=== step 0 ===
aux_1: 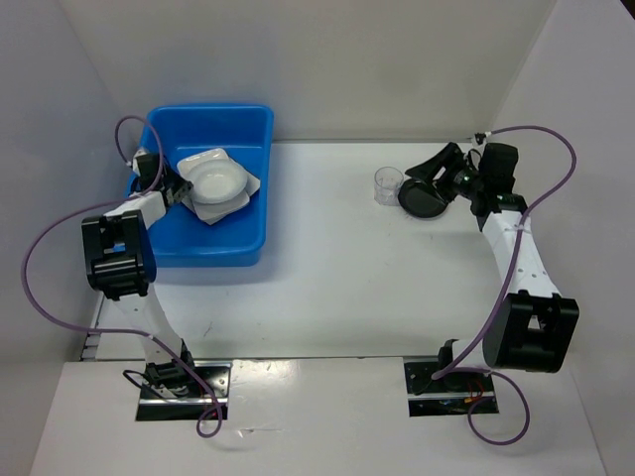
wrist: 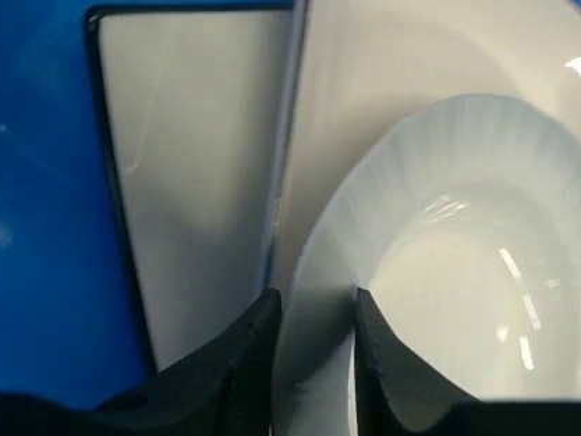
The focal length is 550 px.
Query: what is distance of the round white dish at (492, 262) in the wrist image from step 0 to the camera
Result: Roughly 0.195 m
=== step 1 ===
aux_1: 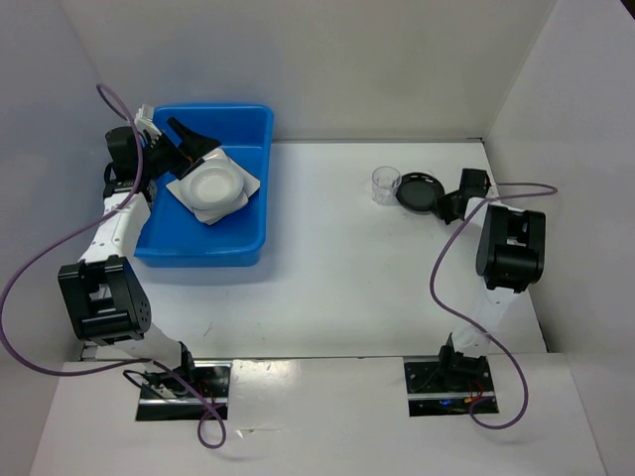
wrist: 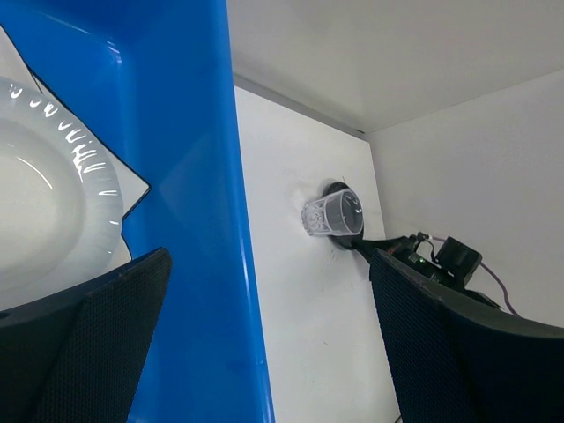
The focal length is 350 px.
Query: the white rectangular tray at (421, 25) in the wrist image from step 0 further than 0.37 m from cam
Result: No
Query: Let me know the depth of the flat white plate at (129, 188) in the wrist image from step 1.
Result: Roughly 0.351 m
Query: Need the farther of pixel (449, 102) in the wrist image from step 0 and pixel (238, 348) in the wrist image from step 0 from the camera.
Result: Pixel (449, 102) in the wrist image from step 0
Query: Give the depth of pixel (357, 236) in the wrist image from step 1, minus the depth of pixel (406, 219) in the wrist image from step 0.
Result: 0.606 m
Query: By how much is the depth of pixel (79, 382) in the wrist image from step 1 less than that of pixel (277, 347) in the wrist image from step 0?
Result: 0.046 m
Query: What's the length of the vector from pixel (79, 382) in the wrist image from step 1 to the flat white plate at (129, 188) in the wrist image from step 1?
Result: Roughly 0.297 m
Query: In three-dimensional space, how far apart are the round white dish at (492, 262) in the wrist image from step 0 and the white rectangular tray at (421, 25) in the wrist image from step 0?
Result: Roughly 0.087 m
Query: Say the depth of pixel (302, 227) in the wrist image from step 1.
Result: Roughly 0.643 m
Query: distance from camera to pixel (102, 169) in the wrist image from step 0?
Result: Roughly 0.175 m
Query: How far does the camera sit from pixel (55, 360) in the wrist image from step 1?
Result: Roughly 0.074 m
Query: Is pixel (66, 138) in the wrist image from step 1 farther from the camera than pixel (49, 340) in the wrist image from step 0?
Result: Yes
